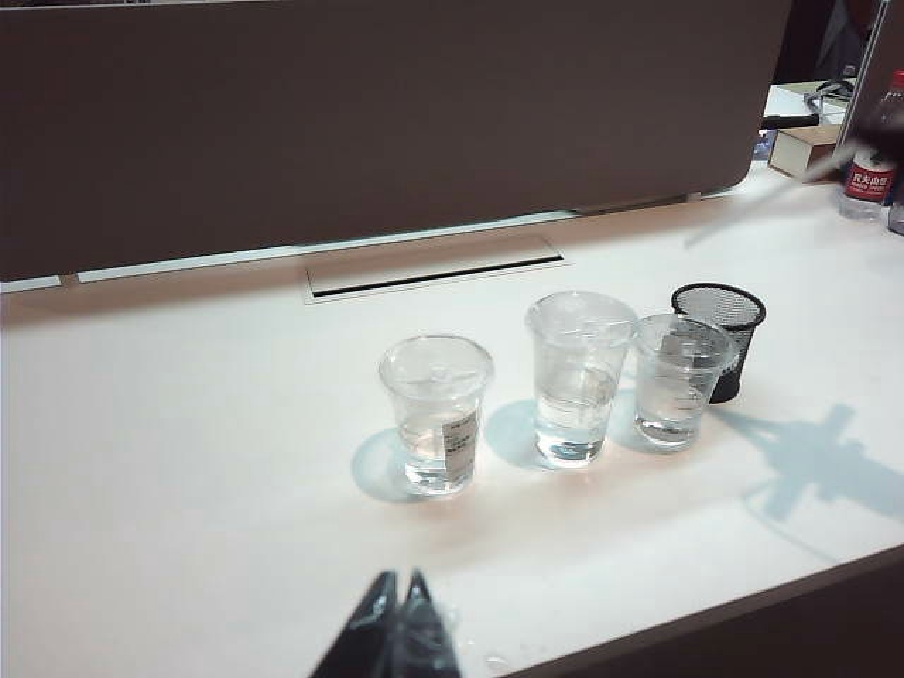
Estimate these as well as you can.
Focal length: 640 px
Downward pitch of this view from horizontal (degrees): 33°
